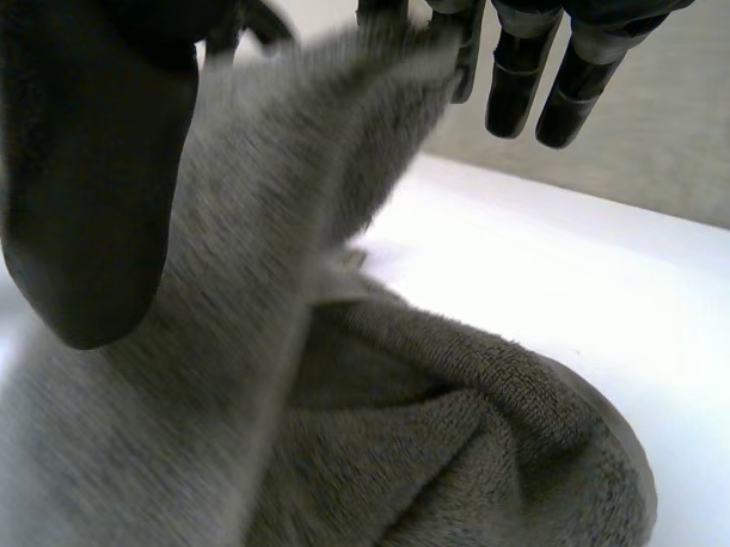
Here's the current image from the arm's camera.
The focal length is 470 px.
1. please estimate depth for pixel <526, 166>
75.9 centimetres.
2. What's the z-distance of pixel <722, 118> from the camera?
53.9 centimetres.
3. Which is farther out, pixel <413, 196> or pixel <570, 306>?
Pixel <413, 196>.
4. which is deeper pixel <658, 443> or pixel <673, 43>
Pixel <673, 43>.
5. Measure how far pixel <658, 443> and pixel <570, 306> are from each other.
14.8 centimetres.
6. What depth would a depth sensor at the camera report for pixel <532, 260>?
46.1 centimetres.
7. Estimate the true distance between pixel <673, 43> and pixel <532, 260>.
34.6 centimetres.
